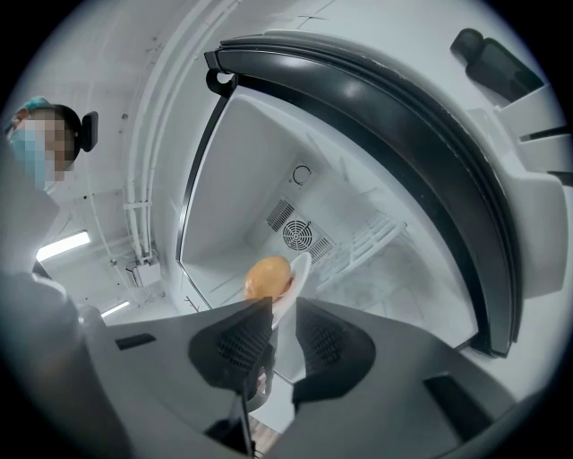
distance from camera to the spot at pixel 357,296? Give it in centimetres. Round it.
31
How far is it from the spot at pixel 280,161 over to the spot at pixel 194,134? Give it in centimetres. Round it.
148
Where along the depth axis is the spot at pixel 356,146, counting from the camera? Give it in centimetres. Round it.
8
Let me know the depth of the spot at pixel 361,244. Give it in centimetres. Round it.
17
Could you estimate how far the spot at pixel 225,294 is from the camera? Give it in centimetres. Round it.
31
